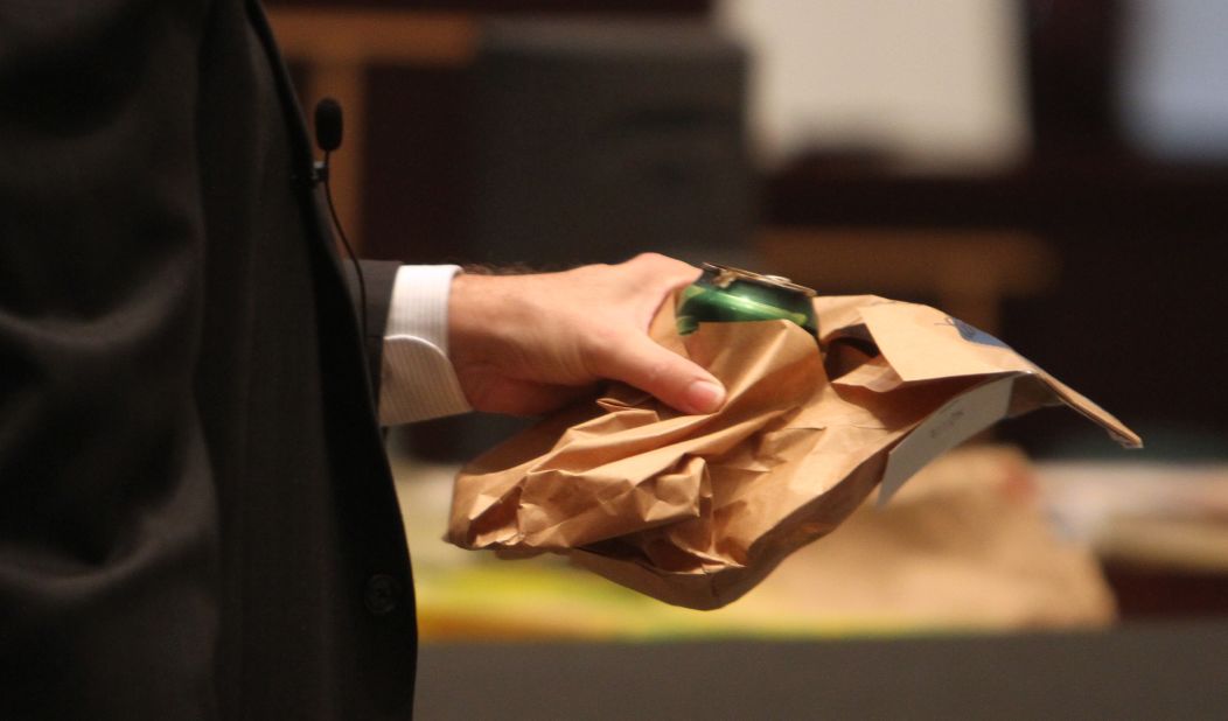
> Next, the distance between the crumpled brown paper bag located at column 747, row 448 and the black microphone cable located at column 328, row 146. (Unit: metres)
Close to 0.275 metres.
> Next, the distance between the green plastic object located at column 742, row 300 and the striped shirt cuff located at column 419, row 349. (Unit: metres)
Close to 0.192 metres.
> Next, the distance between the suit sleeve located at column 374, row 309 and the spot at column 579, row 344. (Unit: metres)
Close to 0.131 metres.
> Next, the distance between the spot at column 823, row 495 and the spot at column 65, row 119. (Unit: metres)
Close to 0.410 metres.
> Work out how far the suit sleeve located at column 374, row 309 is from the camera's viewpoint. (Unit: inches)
Depth: 48.6 inches.
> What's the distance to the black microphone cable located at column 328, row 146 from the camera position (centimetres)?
Somewhere near 117.1 centimetres.
